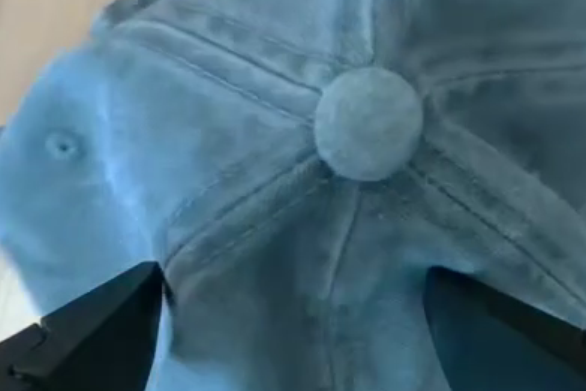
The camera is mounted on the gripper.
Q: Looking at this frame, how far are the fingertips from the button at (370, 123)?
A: 40 mm.
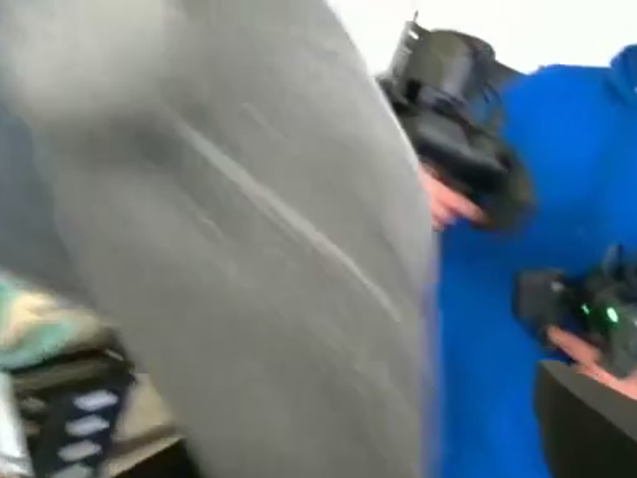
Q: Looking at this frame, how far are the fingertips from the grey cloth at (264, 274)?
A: 56 mm.
